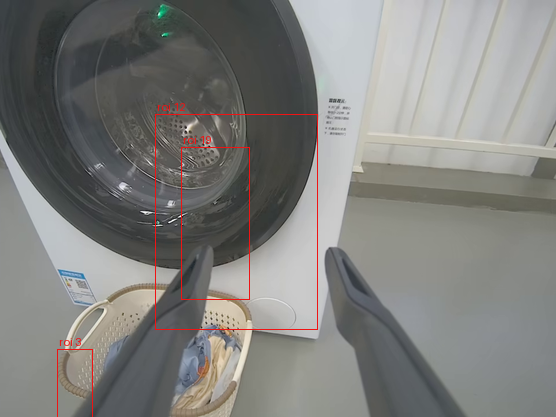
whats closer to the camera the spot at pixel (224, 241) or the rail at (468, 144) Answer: The spot at pixel (224, 241).
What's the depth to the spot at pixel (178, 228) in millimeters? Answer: 453 mm.
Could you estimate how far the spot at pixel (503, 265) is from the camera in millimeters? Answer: 859 mm.
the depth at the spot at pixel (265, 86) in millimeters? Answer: 323 mm.
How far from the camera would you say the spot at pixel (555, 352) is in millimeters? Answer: 604 mm.
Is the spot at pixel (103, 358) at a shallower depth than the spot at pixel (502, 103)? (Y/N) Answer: Y.
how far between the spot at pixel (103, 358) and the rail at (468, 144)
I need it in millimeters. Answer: 1331 mm.
